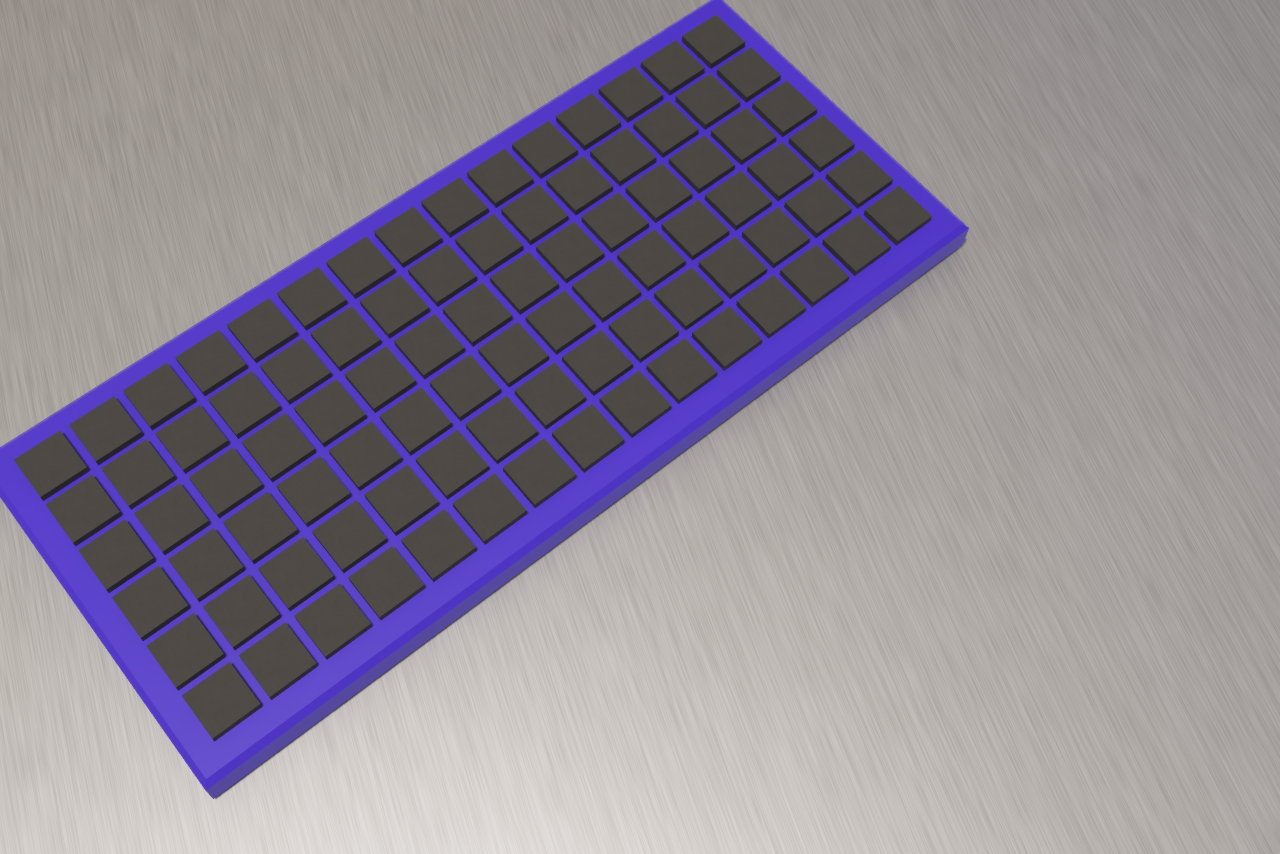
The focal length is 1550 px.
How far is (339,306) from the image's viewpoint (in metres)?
0.499

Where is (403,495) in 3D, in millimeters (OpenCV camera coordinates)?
(-71, 21, 468)

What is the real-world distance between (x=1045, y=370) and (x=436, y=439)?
201mm

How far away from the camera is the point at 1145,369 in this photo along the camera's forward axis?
1.684 ft

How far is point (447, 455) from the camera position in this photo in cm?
47.4

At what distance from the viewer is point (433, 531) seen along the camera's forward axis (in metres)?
0.463

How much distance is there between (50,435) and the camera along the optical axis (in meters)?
0.477

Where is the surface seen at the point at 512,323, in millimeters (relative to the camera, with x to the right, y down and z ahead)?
(-41, -33, 499)

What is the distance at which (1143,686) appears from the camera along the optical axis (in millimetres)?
464

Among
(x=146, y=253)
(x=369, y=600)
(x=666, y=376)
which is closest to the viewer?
(x=369, y=600)

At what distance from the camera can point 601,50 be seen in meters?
0.568

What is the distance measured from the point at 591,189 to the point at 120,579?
0.642 ft

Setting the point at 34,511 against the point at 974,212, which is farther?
the point at 974,212

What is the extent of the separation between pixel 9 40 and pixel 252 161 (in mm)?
107

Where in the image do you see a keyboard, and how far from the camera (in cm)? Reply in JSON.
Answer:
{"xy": [461, 383], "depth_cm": 48.6}

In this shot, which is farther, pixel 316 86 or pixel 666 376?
pixel 316 86

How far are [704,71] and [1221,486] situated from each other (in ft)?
0.734

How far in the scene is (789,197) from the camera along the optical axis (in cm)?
52.4
